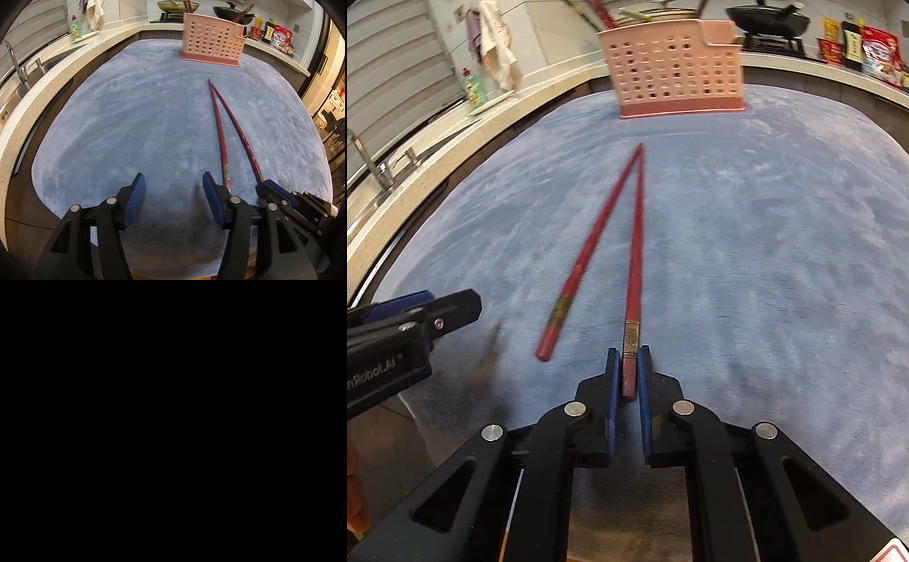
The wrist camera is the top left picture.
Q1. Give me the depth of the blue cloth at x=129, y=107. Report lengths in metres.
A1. Roughly 0.206 m

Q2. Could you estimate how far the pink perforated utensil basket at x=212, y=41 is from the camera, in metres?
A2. Roughly 0.273 m

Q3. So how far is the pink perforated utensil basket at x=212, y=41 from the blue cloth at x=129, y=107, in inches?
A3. Roughly 11.3 in

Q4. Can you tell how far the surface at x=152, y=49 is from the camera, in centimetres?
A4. Roughly 37.5 cm

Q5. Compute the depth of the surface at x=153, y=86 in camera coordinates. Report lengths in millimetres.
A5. Roughly 243 mm

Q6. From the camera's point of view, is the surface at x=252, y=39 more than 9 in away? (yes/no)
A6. Yes

